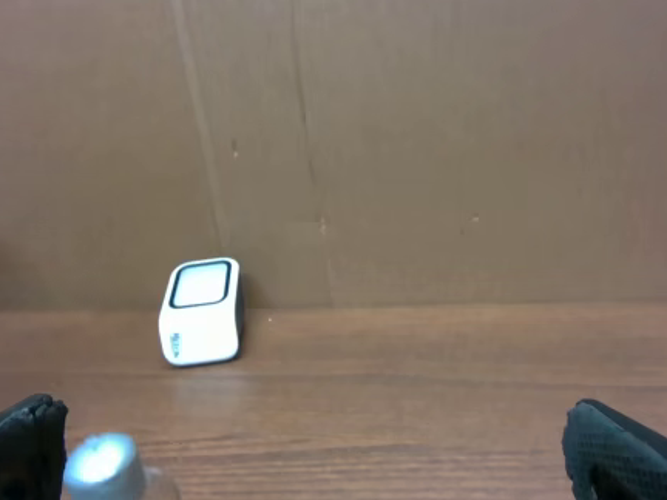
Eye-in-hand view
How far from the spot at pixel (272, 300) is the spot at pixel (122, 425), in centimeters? It comes to 27 centimeters.
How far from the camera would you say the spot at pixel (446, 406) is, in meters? 0.47 meters from the camera.
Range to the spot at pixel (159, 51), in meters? That's 0.61 meters.
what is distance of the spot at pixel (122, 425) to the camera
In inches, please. Around 20 inches.
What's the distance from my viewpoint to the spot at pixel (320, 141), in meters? About 0.61 meters.
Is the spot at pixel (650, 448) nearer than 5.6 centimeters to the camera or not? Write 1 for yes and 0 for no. 0
